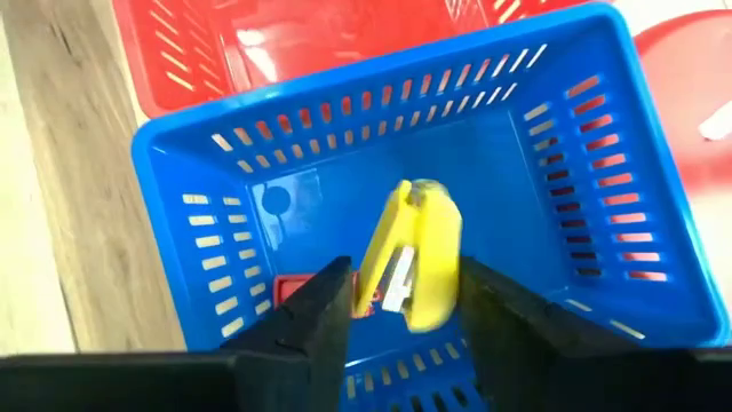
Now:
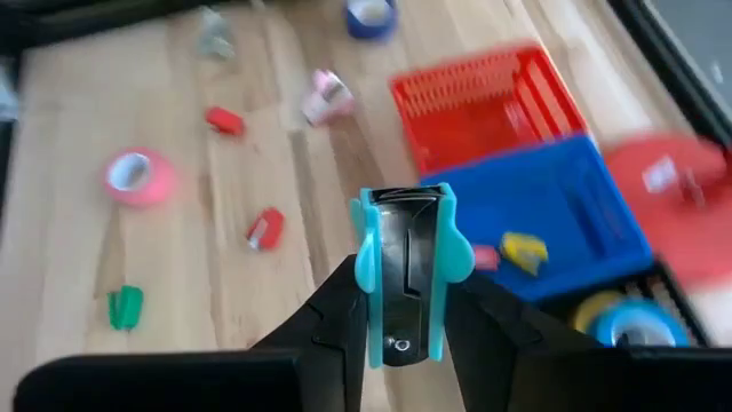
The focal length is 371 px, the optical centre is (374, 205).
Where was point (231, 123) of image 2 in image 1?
out of view
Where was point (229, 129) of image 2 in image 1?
out of view
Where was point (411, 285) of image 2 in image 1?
moved
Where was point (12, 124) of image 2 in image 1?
out of view
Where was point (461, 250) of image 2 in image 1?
moved
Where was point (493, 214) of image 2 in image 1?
[373, 188]
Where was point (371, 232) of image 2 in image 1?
moved
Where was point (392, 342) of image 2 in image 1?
moved
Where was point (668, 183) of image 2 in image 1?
out of view
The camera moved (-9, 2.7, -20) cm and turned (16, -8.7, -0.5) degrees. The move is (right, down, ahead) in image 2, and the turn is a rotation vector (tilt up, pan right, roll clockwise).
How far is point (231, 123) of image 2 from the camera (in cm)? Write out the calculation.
In image 1: out of view, so can't triangulate
Estimated depth ~ 39.6 cm
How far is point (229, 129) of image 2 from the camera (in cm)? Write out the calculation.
In image 1: out of view, so can't triangulate
Estimated depth ~ 40.0 cm
